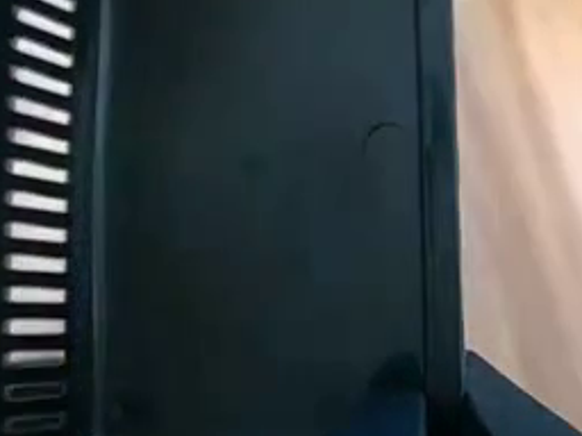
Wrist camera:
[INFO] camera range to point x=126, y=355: 0.18 m.
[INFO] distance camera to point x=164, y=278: 0.18 m.
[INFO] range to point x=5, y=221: 0.17 m.
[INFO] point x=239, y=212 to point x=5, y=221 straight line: 0.05 m.
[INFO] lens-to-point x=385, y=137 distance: 0.16 m.
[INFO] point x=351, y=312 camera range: 0.16 m.
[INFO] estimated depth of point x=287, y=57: 0.18 m.
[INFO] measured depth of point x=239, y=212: 0.18 m.
